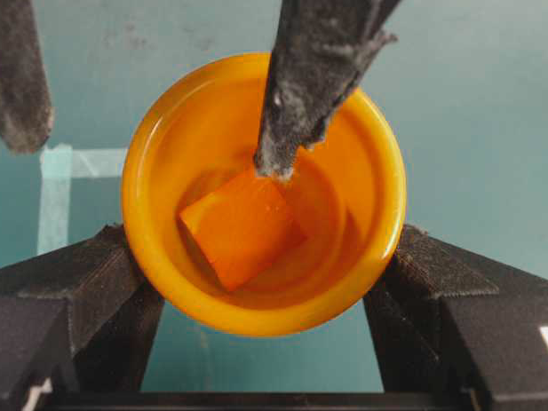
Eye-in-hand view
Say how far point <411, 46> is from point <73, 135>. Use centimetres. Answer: About 15 centimetres.
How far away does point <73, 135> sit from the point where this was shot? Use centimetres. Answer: About 24 centimetres.
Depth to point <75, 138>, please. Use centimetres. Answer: About 24 centimetres.
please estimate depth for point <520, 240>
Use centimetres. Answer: About 24 centimetres.
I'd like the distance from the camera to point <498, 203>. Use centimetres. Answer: About 24 centimetres.
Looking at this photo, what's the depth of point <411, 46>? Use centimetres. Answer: About 25 centimetres.
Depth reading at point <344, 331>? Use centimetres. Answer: About 23 centimetres.
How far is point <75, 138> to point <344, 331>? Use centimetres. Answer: About 14 centimetres.
